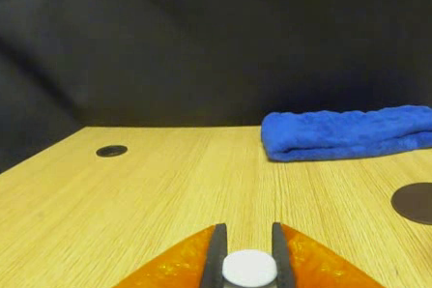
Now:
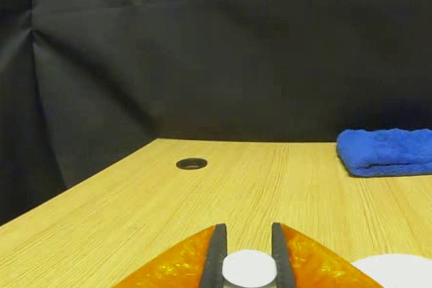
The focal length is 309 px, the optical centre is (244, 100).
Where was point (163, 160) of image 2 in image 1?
[85, 148]
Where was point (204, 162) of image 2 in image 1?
[124, 149]
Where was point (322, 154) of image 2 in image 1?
[245, 138]
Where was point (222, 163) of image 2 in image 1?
[142, 150]
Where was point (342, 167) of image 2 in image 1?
[262, 152]
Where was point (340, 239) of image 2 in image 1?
[242, 228]
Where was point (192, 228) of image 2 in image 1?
[94, 216]
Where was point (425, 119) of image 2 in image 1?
[356, 101]
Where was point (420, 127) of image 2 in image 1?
[351, 108]
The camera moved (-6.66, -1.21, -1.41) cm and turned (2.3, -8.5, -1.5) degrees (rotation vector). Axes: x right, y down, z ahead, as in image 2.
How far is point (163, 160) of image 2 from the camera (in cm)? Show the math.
Match in image 1: (85, 148)
Lens distortion: too large to triangulate
Estimated depth: about 56.4 cm
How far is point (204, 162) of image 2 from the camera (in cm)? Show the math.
Match in image 1: (124, 149)
Lens distortion: too large to triangulate
Estimated depth: about 55.1 cm
